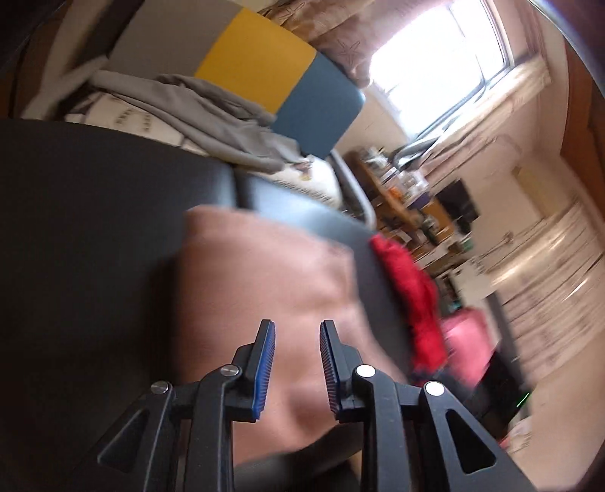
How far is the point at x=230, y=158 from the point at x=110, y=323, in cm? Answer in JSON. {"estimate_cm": 59.4}
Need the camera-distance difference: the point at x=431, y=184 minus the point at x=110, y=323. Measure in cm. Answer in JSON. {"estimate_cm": 142.8}
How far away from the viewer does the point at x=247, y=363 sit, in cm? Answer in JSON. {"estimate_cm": 8.4}
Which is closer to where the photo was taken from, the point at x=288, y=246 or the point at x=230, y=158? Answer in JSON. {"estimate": "point at x=288, y=246"}
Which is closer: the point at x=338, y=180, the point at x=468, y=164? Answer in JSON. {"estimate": "point at x=338, y=180"}
